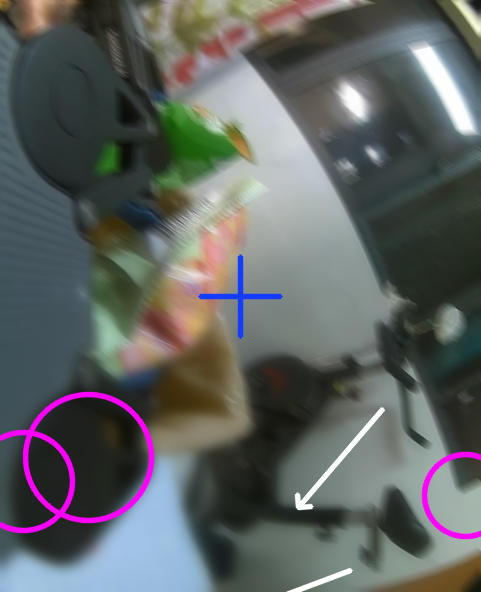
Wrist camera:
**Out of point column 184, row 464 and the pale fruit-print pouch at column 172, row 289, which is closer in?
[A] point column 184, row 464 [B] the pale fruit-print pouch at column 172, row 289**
B

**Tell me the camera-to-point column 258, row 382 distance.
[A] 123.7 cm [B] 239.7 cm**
A

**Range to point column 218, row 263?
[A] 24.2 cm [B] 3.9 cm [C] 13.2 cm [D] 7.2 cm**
C

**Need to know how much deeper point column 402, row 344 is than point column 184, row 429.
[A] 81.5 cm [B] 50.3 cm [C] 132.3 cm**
A

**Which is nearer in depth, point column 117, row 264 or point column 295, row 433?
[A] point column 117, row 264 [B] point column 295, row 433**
A

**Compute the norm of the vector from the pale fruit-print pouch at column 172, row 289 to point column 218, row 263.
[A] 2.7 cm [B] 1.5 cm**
A

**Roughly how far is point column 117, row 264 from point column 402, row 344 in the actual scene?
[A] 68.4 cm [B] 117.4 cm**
B

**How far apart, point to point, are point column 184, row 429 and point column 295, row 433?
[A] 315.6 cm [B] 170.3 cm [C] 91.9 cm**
C

